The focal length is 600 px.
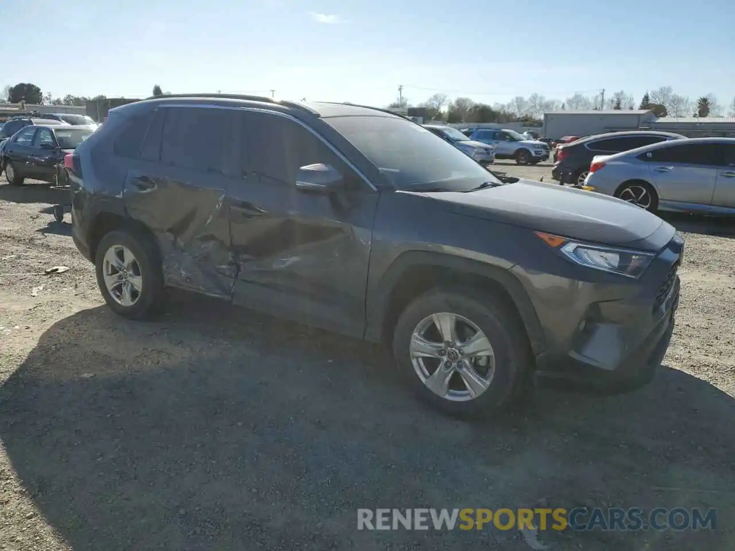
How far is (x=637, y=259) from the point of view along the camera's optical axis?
10.7 feet

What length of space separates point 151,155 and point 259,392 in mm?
2276

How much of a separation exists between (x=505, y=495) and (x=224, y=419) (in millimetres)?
1709

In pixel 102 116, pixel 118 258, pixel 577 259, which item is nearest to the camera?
pixel 577 259

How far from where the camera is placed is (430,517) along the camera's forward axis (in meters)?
2.83

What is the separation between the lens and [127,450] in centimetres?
332

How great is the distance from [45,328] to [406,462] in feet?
11.7

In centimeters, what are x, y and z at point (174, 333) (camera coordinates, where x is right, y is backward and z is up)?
(-161, -504, -48)

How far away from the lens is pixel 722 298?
608 cm

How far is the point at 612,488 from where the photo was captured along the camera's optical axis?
120 inches

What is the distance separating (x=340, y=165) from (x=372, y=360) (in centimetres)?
151

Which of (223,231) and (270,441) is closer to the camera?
(270,441)

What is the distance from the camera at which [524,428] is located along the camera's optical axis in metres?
3.62

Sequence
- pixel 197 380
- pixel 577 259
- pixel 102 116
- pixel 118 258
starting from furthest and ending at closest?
pixel 102 116 > pixel 118 258 > pixel 197 380 > pixel 577 259

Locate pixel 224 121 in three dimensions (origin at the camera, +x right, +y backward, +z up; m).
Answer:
(-1.10, -4.64, 1.18)

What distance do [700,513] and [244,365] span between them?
2969 millimetres

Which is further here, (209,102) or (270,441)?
(209,102)

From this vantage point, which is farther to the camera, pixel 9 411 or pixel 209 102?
pixel 209 102

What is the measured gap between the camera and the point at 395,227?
12.0 feet

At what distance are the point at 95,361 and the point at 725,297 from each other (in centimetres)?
593

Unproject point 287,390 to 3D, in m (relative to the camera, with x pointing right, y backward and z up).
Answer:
(-0.54, -4.06, -0.77)

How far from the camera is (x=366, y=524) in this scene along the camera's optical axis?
277cm

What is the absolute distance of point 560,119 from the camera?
50344 mm
